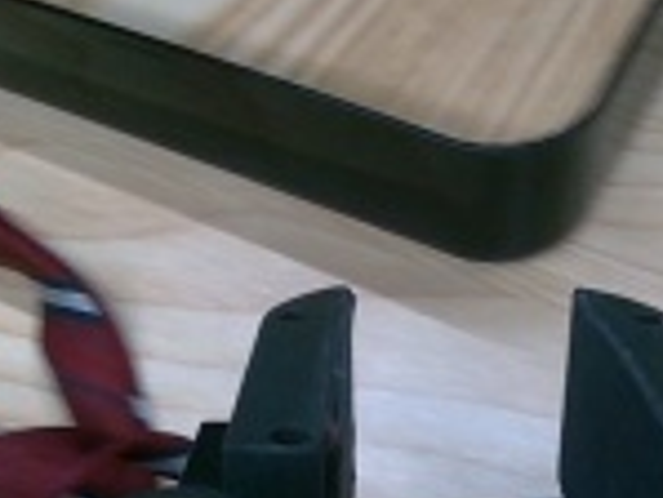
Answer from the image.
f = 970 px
Operator: Point to the black tray, then give the depth in cm. Write NOT_FOUND for anything that's not in the picture.
Robot: (175, 60), 17.9 cm
